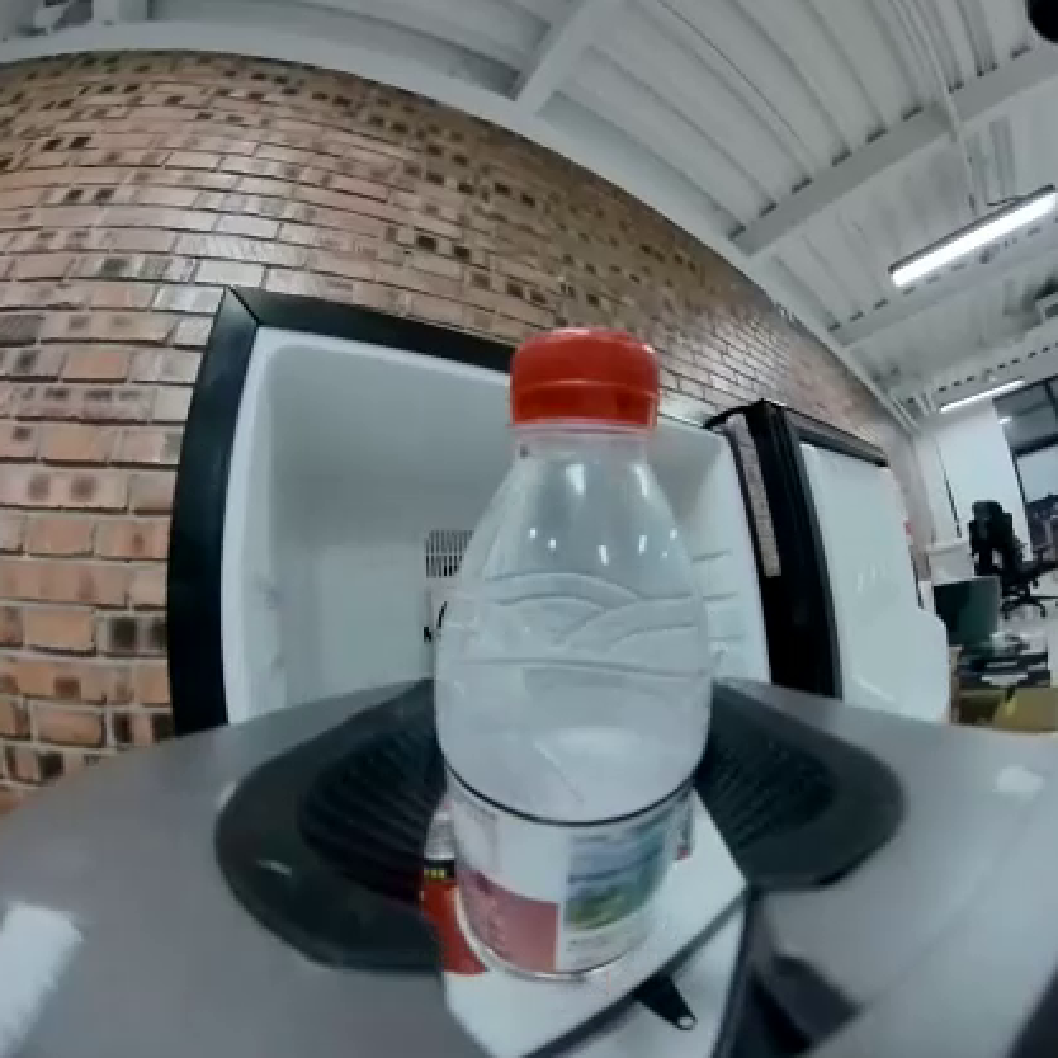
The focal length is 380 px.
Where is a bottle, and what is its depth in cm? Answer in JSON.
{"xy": [572, 683], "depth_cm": 5.9}
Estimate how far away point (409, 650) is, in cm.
33.3
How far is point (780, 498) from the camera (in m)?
0.318
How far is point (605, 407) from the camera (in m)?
0.065
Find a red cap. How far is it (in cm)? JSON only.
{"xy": [600, 376], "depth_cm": 6.5}
